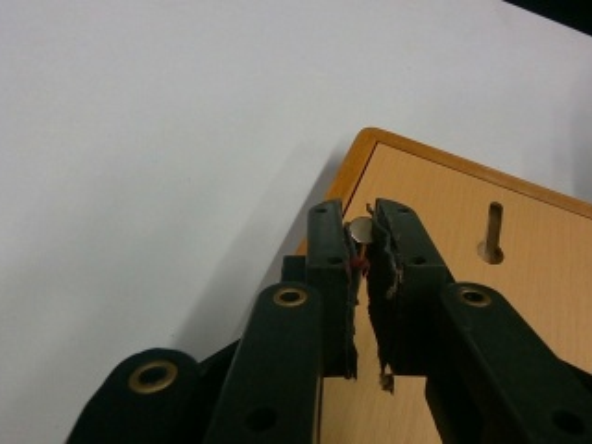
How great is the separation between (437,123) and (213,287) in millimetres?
150

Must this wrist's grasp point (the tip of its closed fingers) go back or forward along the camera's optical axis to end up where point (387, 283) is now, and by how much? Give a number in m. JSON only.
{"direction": "back", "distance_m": 0.034}

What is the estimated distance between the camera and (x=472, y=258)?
140 millimetres

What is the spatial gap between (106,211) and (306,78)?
122mm

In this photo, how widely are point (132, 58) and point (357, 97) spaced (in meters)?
0.115

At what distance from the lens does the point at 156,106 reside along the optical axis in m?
0.185

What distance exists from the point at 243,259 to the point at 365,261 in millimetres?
74

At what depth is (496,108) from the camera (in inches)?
9.16

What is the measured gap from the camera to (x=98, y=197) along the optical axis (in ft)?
0.509

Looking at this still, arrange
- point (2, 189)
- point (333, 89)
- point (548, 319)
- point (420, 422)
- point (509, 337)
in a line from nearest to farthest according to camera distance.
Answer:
point (509, 337) < point (420, 422) < point (548, 319) < point (2, 189) < point (333, 89)

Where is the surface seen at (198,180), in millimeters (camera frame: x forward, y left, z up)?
(167, 39, 17)

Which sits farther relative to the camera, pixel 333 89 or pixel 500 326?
pixel 333 89

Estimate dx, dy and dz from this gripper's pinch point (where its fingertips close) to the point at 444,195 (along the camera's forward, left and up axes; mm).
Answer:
(44, -43, 18)

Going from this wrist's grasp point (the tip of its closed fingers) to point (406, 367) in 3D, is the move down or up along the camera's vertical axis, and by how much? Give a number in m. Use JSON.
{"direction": "down", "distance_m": 0.020}

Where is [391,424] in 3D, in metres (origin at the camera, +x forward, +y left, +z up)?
(0.093, -0.022, -0.048)

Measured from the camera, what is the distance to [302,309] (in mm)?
66

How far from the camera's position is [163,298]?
0.454 ft

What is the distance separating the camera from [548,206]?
0.156 m

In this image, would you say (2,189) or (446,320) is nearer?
(446,320)

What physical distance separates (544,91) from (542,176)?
0.272 ft

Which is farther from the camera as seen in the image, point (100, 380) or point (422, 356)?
point (100, 380)

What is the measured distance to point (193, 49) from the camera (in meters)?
0.211

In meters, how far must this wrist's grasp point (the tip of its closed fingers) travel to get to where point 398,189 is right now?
0.053

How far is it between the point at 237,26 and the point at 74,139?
114 mm

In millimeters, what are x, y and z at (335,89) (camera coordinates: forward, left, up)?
(214, -22, 71)

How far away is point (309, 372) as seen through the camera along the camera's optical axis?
0.174 feet

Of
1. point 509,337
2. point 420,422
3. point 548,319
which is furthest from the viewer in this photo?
point 548,319
